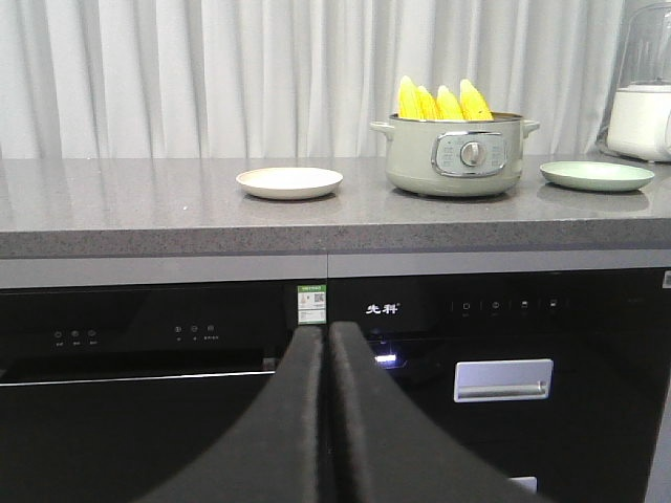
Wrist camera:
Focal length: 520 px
<question>Depth reading at point x=557, y=86?</question>
<answer>134.8 cm</answer>
<question>Who's farther from the camera here, point x=309, y=454 or point x=250, y=173?</question>
<answer>point x=250, y=173</answer>
<question>Tell me how far into the scene point x=50, y=167 sits, measured from the camera.</question>
<answer>120.4 cm</answer>
<question>Can you tell how far point x=448, y=59 is from the camera?</question>
<answer>132.0 cm</answer>
<question>Where along the depth axis is point x=72, y=315, counting from the camera?</question>
<answer>76.7 cm</answer>
<question>In three-dimensional space, how far apart are point x=50, y=167 and point x=72, y=315?</question>
<answer>57.4 cm</answer>
